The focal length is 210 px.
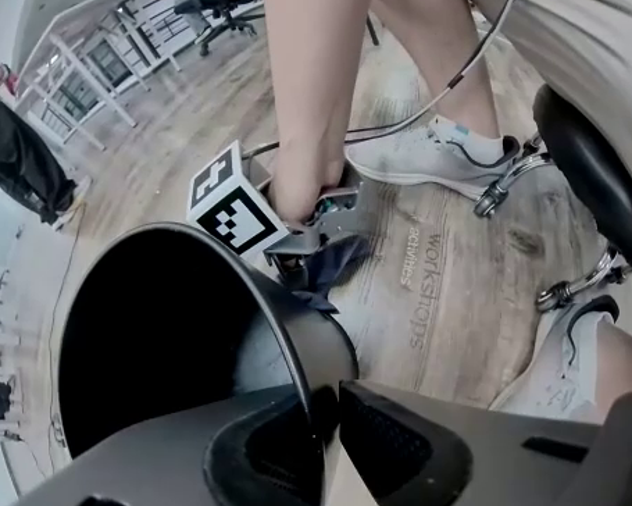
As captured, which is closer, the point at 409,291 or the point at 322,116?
the point at 322,116

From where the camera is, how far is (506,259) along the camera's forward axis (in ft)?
0.915

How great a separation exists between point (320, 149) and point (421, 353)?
291 millimetres

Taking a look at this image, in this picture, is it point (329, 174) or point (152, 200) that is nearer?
point (329, 174)

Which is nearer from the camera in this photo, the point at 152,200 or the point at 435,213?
the point at 435,213

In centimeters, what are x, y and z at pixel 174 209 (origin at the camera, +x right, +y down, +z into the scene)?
(-37.6, -12.3, 50.9)

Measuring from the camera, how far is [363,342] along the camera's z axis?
285mm

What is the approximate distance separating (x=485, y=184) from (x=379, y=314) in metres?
0.297

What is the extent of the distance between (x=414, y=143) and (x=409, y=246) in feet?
0.602

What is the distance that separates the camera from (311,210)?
211mm

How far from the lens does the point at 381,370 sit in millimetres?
262

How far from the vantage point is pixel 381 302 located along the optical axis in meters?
0.303

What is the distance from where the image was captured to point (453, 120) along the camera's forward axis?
0.260 metres

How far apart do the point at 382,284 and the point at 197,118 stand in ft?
2.956

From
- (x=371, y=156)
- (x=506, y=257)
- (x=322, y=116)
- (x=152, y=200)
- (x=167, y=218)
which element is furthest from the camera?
(x=152, y=200)

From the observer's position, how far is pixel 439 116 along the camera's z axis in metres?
0.278

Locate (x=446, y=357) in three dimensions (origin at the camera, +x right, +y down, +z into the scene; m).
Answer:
(0.188, 0.149, 0.246)

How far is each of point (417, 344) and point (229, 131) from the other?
2.421 ft

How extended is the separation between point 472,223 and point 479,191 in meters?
0.062

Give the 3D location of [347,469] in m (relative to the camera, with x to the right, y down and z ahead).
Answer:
(0.041, 0.316, 0.212)

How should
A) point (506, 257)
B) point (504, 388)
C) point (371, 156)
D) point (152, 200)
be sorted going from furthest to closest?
point (152, 200) > point (371, 156) > point (506, 257) > point (504, 388)

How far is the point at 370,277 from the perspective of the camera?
0.323 metres

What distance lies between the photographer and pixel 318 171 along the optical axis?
196mm
